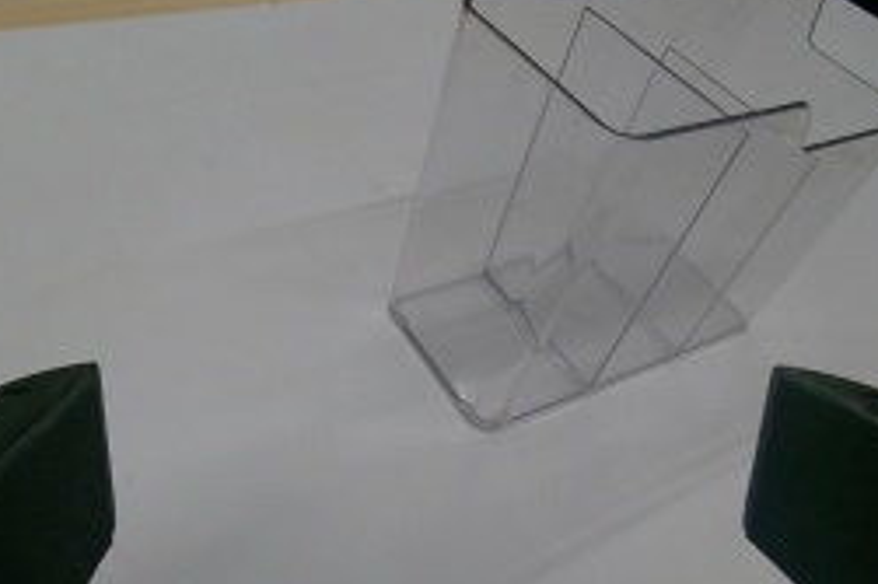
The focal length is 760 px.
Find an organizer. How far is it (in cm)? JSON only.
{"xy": [662, 141], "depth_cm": 15.3}
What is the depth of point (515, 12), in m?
0.186
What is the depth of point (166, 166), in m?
0.276
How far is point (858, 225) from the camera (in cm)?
33.6
